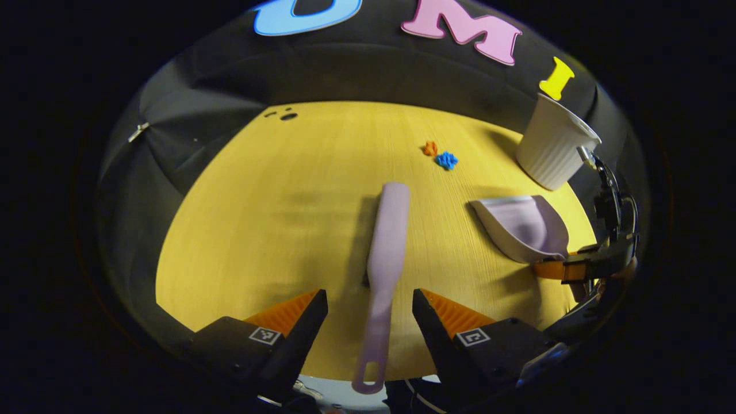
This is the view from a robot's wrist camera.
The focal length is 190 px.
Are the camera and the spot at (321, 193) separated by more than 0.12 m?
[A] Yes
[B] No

A

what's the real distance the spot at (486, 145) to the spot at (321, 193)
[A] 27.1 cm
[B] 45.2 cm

B

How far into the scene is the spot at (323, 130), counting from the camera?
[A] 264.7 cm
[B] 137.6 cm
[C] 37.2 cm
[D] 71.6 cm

C

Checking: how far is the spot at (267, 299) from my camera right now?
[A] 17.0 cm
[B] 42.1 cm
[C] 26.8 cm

A

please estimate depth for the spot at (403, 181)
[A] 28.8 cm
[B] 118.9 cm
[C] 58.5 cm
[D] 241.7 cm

A

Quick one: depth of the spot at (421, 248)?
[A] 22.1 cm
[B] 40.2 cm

A

